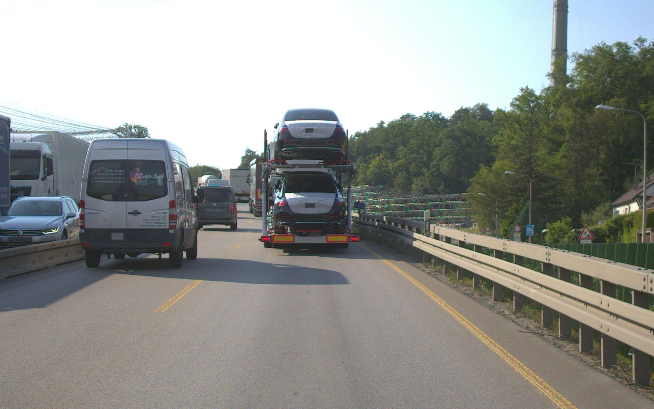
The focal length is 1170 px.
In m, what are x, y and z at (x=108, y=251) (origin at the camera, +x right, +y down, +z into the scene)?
(-4.35, 1.03, 23.48)

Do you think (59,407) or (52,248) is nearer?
(59,407)

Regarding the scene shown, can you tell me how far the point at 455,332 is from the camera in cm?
1283

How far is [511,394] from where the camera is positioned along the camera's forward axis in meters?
8.92

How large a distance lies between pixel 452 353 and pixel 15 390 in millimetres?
4182

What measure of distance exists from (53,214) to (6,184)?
6676 millimetres

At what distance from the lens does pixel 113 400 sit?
28.1ft

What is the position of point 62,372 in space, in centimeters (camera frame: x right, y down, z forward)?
(-226, 146, 1003)

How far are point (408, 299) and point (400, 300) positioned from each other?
0.15 metres

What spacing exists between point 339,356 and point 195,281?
9.46 m

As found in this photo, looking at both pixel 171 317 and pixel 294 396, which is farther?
pixel 171 317

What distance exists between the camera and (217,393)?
8.78 m

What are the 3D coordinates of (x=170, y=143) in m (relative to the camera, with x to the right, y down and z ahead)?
(-2.99, -1.09, 22.59)

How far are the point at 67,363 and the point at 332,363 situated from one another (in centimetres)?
239

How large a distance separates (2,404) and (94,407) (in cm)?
73

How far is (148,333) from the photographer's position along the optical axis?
12.5 metres

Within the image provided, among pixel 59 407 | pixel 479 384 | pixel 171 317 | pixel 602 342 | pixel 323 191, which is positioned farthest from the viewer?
pixel 323 191

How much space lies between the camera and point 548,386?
30.3 ft

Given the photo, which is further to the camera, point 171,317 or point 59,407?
point 171,317

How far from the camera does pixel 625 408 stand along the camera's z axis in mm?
8323

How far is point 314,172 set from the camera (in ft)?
108

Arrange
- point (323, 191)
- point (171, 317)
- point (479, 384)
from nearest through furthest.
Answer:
1. point (479, 384)
2. point (171, 317)
3. point (323, 191)

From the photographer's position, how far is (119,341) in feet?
39.3
